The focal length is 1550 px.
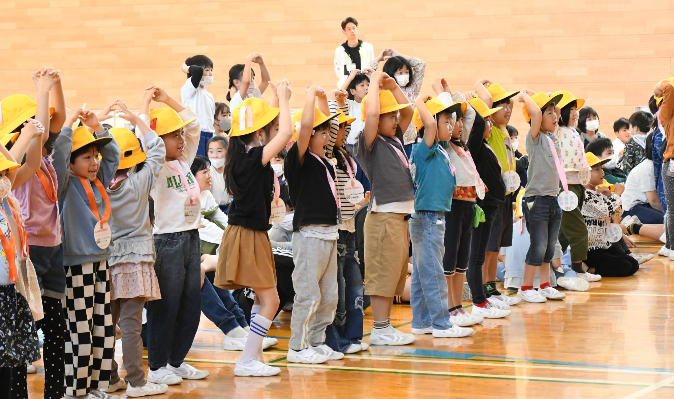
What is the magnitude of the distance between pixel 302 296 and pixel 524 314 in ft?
11.0

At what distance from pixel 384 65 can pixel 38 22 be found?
17393mm

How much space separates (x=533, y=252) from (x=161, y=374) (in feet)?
17.1

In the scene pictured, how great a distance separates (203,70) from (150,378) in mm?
8983

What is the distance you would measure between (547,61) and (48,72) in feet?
62.5

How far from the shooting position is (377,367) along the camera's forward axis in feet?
30.5

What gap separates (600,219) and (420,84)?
2.59 meters

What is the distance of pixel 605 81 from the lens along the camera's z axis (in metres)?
25.5

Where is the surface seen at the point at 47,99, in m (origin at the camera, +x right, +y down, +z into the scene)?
(-1.37, -0.47, 7.30)

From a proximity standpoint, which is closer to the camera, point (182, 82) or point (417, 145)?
point (417, 145)

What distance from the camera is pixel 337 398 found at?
8.02 meters

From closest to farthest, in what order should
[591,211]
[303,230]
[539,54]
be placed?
1. [303,230]
2. [591,211]
3. [539,54]

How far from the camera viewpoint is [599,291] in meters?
14.3

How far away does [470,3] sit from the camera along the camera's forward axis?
1030 inches

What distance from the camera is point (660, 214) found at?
1970 cm

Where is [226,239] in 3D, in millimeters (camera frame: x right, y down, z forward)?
(-650, 239, 9133)

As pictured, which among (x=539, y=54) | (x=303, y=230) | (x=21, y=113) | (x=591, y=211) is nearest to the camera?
(x=21, y=113)

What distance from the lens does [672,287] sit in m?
14.2

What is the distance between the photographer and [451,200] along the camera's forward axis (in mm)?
10906

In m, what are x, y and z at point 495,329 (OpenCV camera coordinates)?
(1.15, 0.95, 11.26)

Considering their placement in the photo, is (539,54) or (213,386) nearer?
(213,386)

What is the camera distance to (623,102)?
83.5 ft

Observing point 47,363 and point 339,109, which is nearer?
point 47,363
